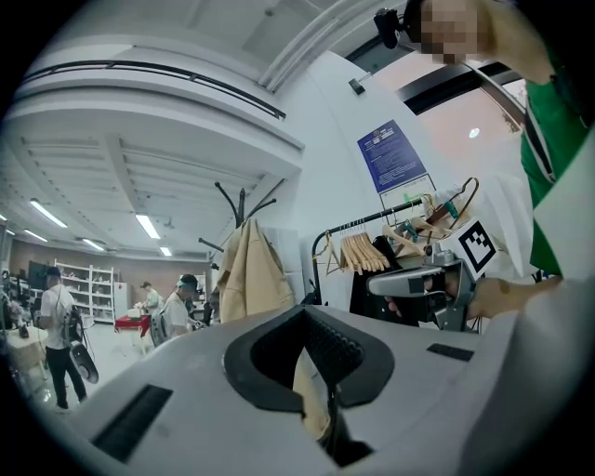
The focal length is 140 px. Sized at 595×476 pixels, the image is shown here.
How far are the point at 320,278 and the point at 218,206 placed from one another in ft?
7.312

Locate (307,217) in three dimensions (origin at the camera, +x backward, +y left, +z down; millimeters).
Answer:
(-1241, -70, -183)

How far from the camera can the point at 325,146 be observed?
3.724 feet

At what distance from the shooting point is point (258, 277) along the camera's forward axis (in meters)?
0.354

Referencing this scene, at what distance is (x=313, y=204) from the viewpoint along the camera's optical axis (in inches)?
47.02

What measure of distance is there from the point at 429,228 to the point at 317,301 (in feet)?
2.100

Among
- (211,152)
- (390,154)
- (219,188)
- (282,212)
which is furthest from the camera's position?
(282,212)

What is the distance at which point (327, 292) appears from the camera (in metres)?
1.010

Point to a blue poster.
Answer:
[390, 155]

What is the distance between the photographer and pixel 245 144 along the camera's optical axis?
992mm

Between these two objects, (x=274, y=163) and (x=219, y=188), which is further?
(x=274, y=163)

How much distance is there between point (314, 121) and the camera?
128.3 cm

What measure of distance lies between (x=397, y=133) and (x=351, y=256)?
836 mm

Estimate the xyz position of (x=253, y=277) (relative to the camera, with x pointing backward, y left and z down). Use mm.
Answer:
(-351, 121, 105)

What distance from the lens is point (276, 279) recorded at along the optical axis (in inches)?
15.31

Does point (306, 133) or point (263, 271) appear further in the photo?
point (306, 133)

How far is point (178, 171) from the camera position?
133.2 centimetres

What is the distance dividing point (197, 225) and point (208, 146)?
2.526m
